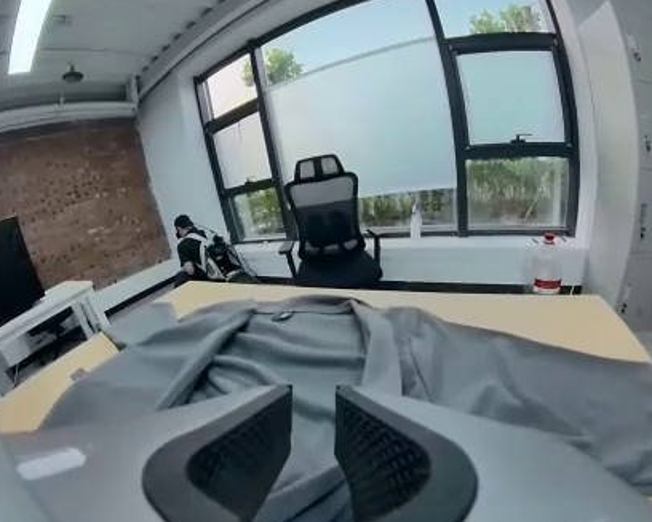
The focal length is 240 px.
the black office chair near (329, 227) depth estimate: 5.5 feet
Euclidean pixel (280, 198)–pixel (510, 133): 6.9 feet
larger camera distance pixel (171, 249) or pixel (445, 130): Pixel (171, 249)
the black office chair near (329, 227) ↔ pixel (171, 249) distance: 9.1 feet
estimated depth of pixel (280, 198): 7.9 feet
